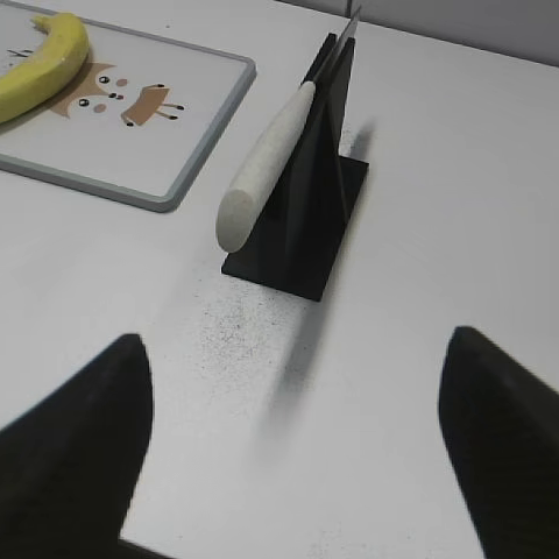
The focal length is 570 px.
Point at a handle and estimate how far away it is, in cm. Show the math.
Pixel: (270, 169)
Endpoints: (247, 155), (281, 173)
Apparent size = √((281 − 247)² + (173 − 155)²) = 38 px
Actual size ≈ 2.0 cm
Distance from the camera = focal length × actual size / apparent size = 570 × 2.0 / 38 = 30.0 cm
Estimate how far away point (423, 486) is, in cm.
33.9
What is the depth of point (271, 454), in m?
0.34
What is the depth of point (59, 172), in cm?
46.9
